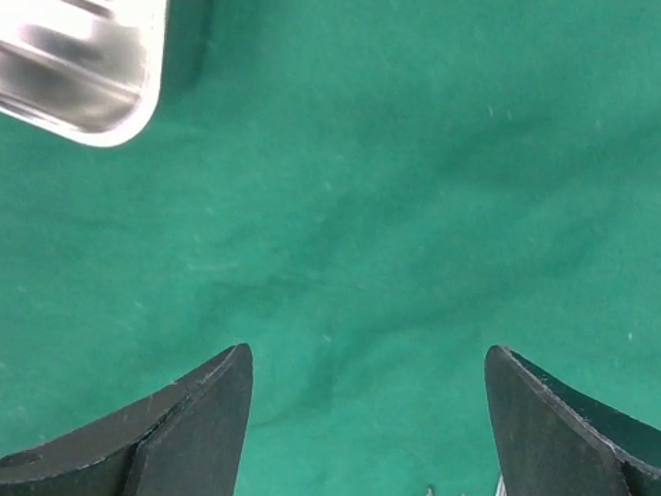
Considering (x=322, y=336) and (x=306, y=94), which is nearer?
(x=306, y=94)

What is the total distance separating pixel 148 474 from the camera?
81 millimetres

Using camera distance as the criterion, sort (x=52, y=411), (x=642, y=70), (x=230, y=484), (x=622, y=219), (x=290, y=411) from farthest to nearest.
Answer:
(x=52, y=411) > (x=290, y=411) > (x=622, y=219) > (x=642, y=70) > (x=230, y=484)

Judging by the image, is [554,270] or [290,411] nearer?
[554,270]

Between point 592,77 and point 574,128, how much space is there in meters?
0.018

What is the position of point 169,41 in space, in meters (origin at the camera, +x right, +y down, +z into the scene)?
(-0.063, -0.080, 0.225)

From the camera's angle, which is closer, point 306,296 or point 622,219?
point 622,219

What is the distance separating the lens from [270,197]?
242 mm

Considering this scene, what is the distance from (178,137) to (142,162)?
0.92 inches

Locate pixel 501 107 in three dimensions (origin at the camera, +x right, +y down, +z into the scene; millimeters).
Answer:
(62, -51, 198)

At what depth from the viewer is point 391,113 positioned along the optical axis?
0.212 metres

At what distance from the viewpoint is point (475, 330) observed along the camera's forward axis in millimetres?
239

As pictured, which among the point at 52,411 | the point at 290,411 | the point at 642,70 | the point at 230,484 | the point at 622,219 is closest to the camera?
the point at 230,484

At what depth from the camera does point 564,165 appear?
0.199 m

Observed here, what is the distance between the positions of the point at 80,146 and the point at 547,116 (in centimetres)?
20.1

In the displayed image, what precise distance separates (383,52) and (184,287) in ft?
0.483

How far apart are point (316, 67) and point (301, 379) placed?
5.89 inches

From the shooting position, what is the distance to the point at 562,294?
22.0 centimetres

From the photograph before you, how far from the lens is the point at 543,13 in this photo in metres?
0.183

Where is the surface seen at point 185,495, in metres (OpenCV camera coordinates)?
(-0.026, 0.044, 0.096)

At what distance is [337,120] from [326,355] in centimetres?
11.3

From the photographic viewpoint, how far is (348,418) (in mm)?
283

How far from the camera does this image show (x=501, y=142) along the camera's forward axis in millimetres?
203
